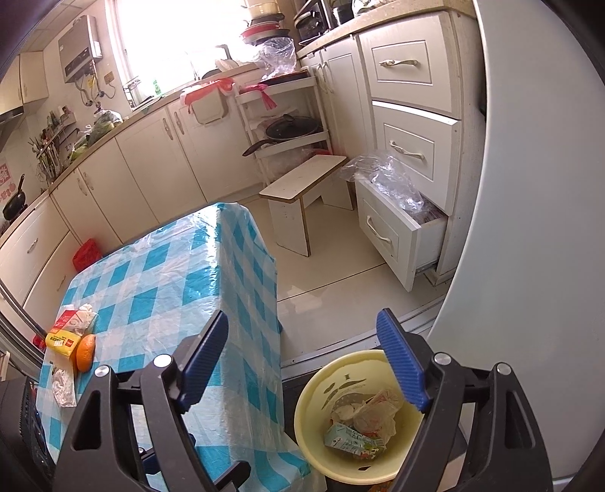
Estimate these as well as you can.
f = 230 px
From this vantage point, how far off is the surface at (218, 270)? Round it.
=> 30 cm.
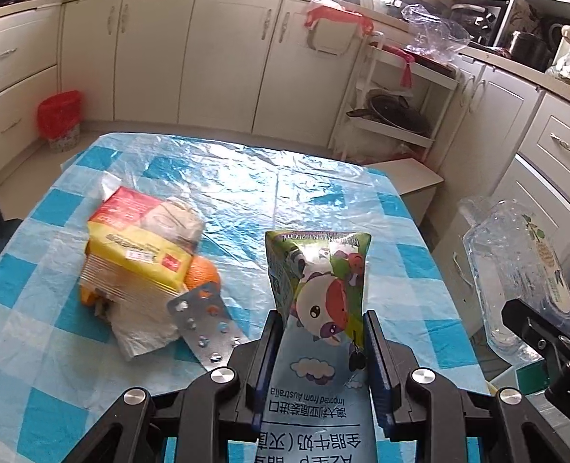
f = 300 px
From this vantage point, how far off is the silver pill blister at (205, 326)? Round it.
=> 21 cm.
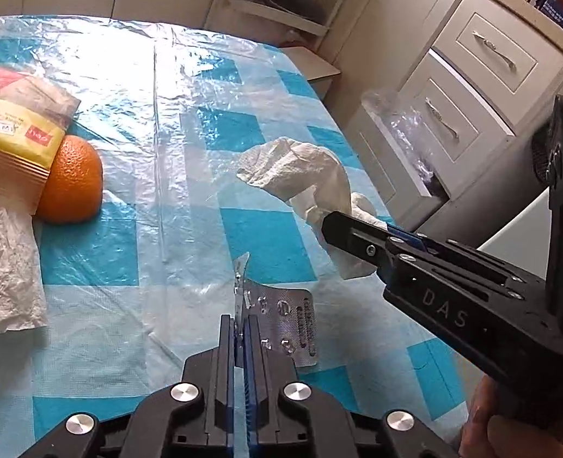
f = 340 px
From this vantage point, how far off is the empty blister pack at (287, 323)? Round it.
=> 17 cm.
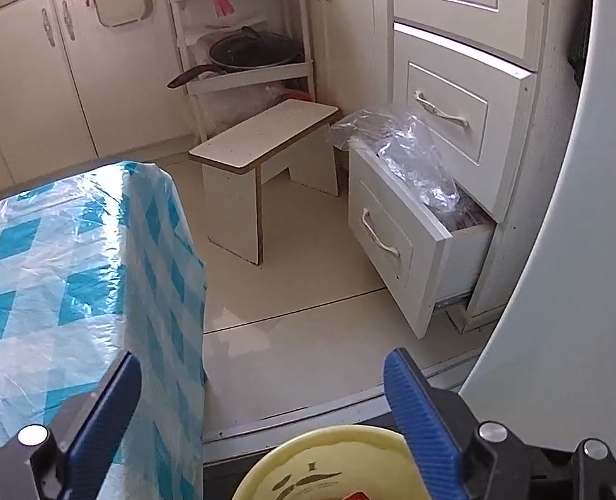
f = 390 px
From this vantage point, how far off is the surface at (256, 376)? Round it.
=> 68 cm.
